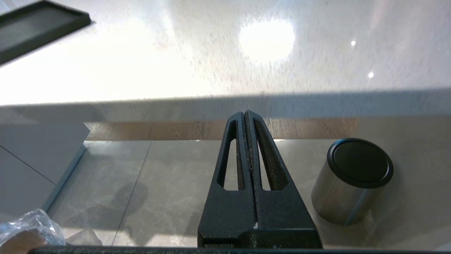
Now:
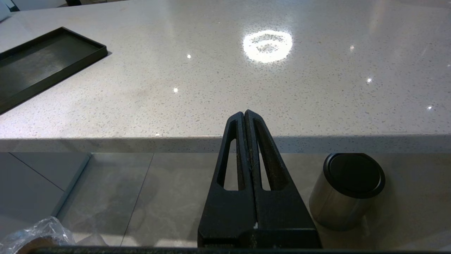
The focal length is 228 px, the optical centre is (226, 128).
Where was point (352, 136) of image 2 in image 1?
[369, 91]
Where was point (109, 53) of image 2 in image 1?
[92, 22]
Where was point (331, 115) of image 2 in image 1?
[343, 71]
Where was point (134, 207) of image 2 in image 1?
[128, 201]
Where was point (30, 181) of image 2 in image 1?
[17, 173]
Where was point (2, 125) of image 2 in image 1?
out of view
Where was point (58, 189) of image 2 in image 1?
[49, 182]
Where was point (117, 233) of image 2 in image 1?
[110, 228]
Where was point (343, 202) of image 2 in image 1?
[349, 193]
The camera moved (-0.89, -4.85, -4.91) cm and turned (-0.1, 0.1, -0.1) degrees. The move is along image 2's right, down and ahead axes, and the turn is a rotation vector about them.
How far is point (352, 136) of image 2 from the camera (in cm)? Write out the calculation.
Same point in image 1: (369, 91)
Lens distortion: small
Corrected for the turn = (369, 91) rotated by (0.1, -0.1, 0.1) degrees = (369, 91)
Disparity in y = 91 - 136 = -45 px
Pixels from centre = 91 - 128 = -37 px
Depth = (focal length × move down - pixels from centre × move ahead) / disparity = (228 × (-4.85) - (-37) × (-4.91)) / (-45) = (-1105.8 - 181.67) / (-45) = -1287.47 / (-45) = 28.6 cm
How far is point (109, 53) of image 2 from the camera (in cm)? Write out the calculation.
Same point in image 1: (92, 22)
Lens distortion: small
Corrected for the turn = (92, 22) rotated by (0.1, -0.1, 0.1) degrees = (92, 21)
Disparity in y = 21 - 53 = -32 px
Pixels from centre = 21 - 128 = -107 px
Depth = (focal length × move down - pixels from centre × move ahead) / disparity = (228 × (-4.85) - (-107) × (-4.91)) / (-32) = (-1105.8 - 525.37) / (-32) = -1631.17 / (-32) = 51.0 cm
